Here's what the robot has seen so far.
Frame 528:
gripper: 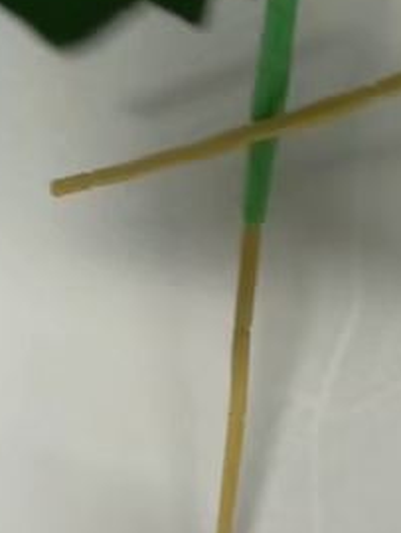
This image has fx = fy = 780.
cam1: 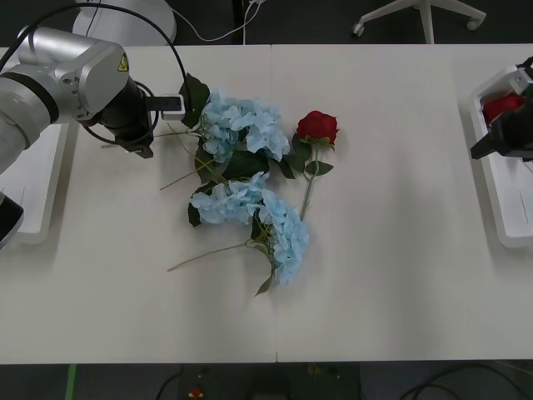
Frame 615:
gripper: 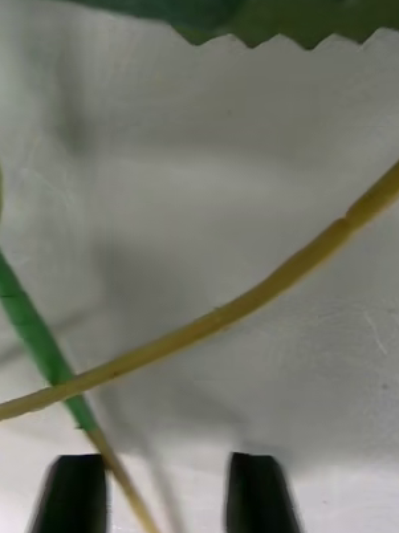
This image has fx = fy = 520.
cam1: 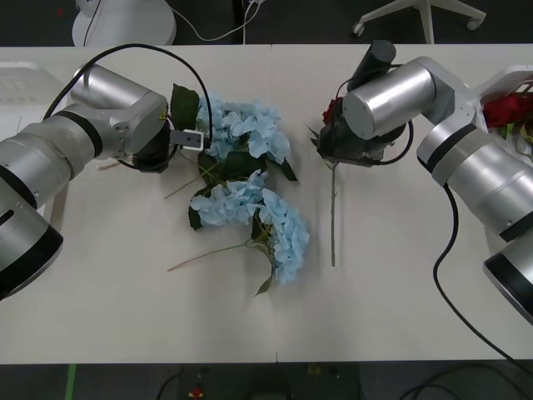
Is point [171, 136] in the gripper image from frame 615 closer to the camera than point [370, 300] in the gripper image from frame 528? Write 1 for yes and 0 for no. 1
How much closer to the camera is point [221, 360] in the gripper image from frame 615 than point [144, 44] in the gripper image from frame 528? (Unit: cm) 3.7 centimeters
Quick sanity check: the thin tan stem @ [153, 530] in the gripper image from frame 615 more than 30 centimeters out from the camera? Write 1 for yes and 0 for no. 0
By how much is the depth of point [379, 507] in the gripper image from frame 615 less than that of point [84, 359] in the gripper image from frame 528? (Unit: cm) 5.4 centimeters
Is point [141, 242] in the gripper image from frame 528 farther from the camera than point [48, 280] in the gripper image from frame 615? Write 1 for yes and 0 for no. 1
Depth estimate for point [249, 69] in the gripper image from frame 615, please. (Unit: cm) Approximately 7.3 centimeters
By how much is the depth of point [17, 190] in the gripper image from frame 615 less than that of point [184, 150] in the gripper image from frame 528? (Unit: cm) 5.9 centimeters
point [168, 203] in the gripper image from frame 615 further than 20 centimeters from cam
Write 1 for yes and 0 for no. 0
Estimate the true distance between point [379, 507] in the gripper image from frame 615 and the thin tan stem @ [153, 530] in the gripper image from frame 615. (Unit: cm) Approximately 5.5 centimeters
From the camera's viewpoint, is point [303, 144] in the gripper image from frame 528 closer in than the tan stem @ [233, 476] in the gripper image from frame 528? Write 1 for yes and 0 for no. 1
